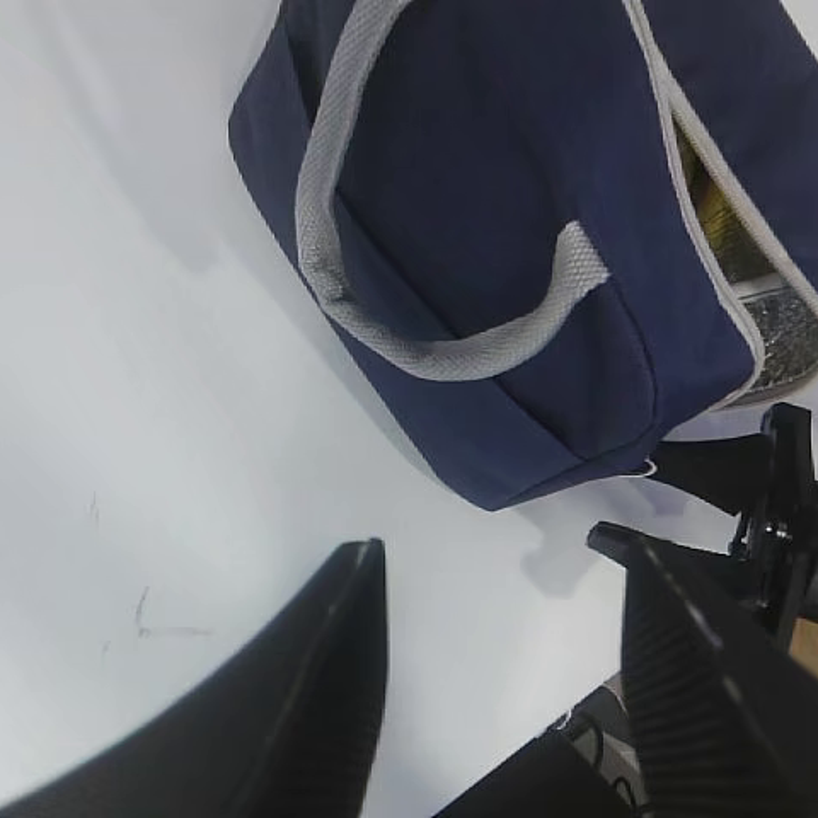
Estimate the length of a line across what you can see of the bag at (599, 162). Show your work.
True size ≈ 21.2 cm
Endpoints: (323, 308), (808, 53)
Size in pixels = √((808 − 323)² + (308 − 53)²) = 548 px
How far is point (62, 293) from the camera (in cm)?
38.8
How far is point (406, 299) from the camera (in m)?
0.324
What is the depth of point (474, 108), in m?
0.266
